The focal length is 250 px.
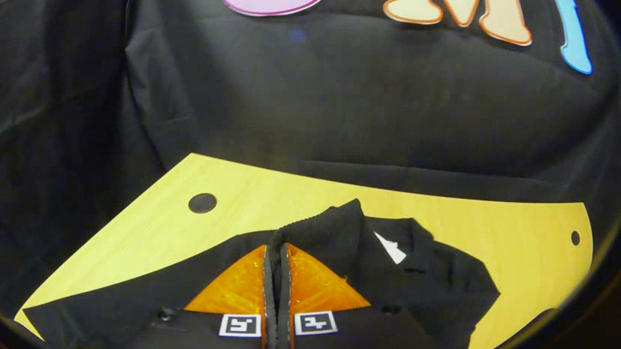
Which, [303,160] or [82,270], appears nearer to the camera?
[82,270]

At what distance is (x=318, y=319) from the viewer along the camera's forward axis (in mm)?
68

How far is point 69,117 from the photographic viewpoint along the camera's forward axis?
414mm

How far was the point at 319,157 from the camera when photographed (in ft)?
1.890

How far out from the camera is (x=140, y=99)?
57.5 centimetres

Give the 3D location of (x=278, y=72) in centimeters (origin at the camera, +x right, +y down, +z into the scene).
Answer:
(-5.9, -24.0, 47.0)

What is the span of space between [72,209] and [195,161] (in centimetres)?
51.3

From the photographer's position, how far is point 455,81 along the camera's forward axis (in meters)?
0.410

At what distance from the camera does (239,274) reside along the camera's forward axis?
103mm

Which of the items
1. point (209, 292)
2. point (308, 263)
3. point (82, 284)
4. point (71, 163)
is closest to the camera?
point (209, 292)

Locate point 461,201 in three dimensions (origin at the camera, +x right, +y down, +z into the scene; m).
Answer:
(0.290, 0.061, 0.405)

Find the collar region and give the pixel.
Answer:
(343, 222)

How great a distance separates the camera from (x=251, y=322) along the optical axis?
6.5 cm

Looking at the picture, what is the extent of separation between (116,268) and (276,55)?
521mm

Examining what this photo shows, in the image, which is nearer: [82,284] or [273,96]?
[82,284]

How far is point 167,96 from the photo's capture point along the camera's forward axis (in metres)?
0.555

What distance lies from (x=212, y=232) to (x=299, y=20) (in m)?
0.462
